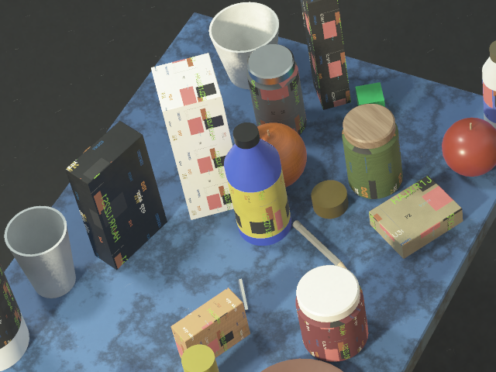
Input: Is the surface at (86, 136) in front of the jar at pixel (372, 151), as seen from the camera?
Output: No.
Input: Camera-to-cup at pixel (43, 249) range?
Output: Roughly 201 cm from the viewpoint.
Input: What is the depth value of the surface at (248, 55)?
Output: About 211 cm.
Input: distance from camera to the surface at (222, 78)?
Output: 219 cm.
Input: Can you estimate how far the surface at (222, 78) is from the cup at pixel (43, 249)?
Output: roughly 36 cm
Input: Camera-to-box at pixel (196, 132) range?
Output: 193 cm from the camera.
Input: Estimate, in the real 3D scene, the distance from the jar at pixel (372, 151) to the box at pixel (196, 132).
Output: Approximately 21 cm.
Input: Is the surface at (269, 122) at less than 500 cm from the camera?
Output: Yes.
